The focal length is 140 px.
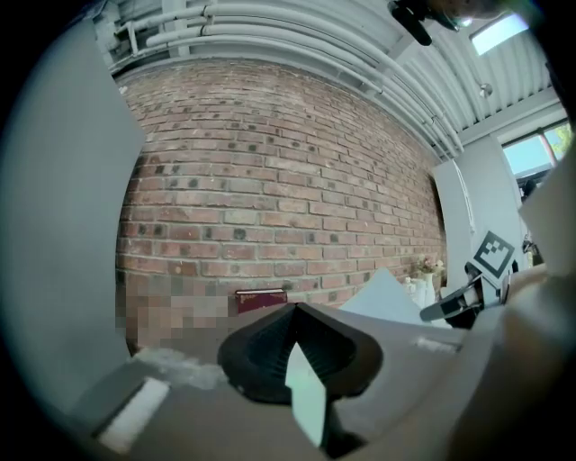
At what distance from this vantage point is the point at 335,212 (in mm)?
551

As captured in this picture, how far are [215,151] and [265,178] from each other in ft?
0.751

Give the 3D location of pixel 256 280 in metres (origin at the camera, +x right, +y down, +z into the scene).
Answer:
(-0.112, 0.160, 0.430)

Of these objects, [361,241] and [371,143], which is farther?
[371,143]

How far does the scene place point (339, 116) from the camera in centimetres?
67.1

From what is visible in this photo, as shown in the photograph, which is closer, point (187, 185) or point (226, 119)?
point (187, 185)

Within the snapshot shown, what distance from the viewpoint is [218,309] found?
379 mm

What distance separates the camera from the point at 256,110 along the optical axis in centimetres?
51.3

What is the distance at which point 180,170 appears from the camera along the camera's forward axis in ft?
1.297

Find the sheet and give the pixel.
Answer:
[384,298]

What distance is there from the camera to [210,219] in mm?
412

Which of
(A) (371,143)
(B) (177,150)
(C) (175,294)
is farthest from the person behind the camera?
(A) (371,143)

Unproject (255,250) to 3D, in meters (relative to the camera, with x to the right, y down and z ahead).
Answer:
(-0.118, 0.061, 0.442)

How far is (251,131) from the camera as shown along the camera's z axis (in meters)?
0.493

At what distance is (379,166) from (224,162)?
84.5 cm

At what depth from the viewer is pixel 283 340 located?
0.264 ft

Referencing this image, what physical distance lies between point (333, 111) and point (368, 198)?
0.607 m

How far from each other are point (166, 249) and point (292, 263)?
436mm
